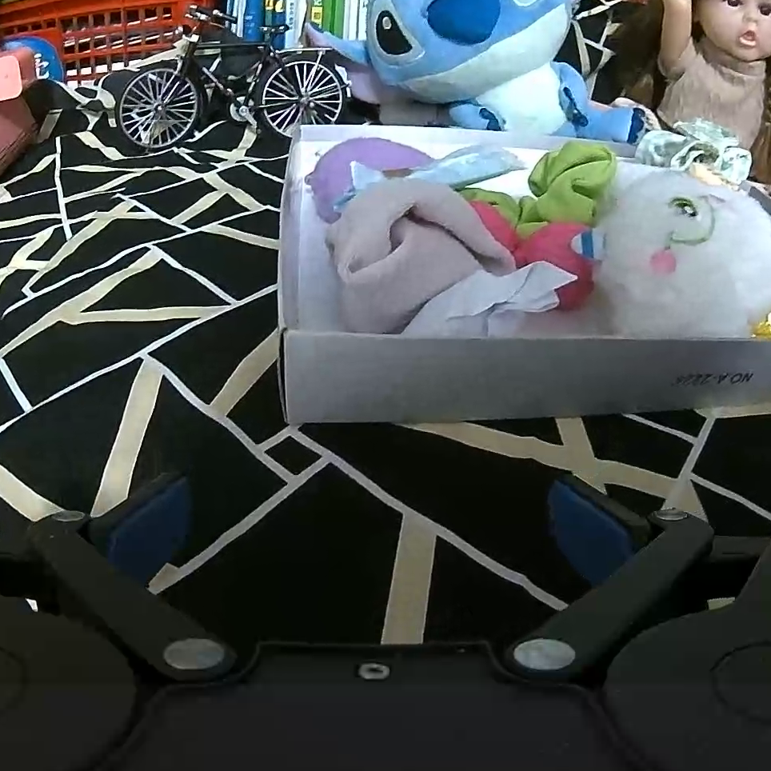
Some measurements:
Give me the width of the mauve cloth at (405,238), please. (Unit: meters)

approximately 0.042 meters

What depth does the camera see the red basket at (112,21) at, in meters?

approximately 0.412 meters

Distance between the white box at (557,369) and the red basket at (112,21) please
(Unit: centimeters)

approximately 44.9 centimeters

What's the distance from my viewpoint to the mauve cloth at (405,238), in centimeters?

approximately 18.8 centimeters

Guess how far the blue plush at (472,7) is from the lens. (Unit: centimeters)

approximately 33.3 centimeters

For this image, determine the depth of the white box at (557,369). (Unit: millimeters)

approximately 184 millimeters

